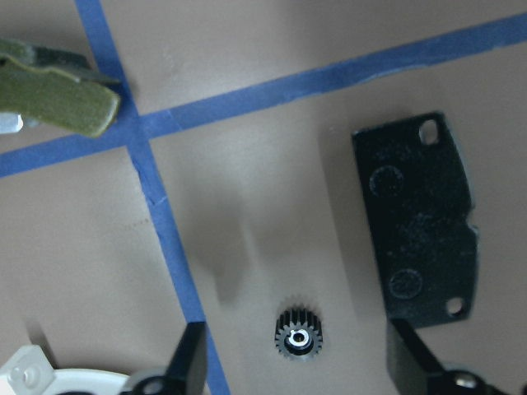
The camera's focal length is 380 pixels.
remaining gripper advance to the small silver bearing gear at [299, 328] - 2.5 cm
